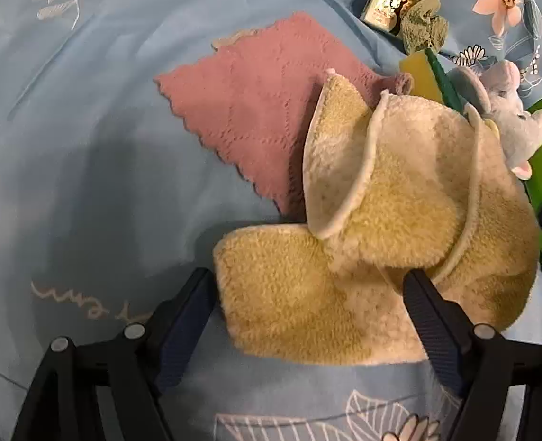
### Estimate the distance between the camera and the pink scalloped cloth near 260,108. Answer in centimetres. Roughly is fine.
16 cm

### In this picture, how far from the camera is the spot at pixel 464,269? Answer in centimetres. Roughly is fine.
10 cm

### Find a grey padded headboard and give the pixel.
No grey padded headboard visible

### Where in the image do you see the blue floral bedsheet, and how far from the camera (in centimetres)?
89,151, 12 cm

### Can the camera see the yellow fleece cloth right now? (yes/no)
Yes

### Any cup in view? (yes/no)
No

